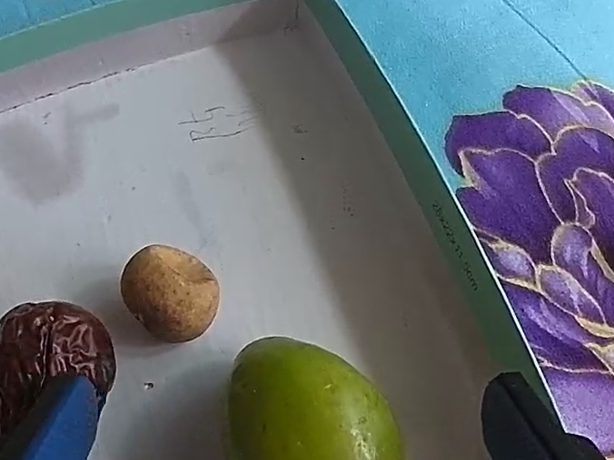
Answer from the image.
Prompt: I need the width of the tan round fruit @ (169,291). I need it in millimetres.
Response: In reality, the tan round fruit @ (169,291) is 27 millimetres wide.

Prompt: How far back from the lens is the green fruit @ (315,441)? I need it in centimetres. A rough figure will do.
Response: The camera is separated from the green fruit @ (315,441) by 11 centimetres.

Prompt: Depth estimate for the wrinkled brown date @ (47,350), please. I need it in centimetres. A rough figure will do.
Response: The depth of the wrinkled brown date @ (47,350) is 12 centimetres.

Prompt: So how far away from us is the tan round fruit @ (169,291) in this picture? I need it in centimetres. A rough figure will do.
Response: The camera is separated from the tan round fruit @ (169,291) by 13 centimetres.

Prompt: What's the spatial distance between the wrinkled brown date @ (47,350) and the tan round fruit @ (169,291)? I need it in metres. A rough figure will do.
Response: Straight-line distance, the wrinkled brown date @ (47,350) to the tan round fruit @ (169,291): 0.03 metres.

